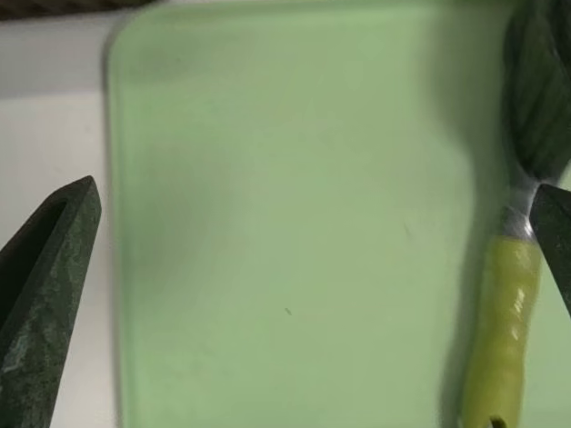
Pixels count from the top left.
Operator: Tell me the distance between the camera and the spot at <315, 172>.
a) 33.7 cm
b) 69.6 cm
c) 16.3 cm
d) 7.9 cm
Robot: a) 33.7 cm
Operator: In three-dimensional space, how far apart are the spot at <336, 3> and the green tray @ <279, 250>?
a) 15.6 cm
b) 68.8 cm
c) 32.8 cm
d) 144.6 cm
Robot: a) 15.6 cm
Operator: What is the depth value of the green tray @ <279, 250>?
a) 19.5 cm
b) 32.5 cm
Robot: b) 32.5 cm
Operator: How far does the spot at <208, 69> lie from the point of view of this shot?
a) 19.0 cm
b) 34.5 cm
Robot: b) 34.5 cm
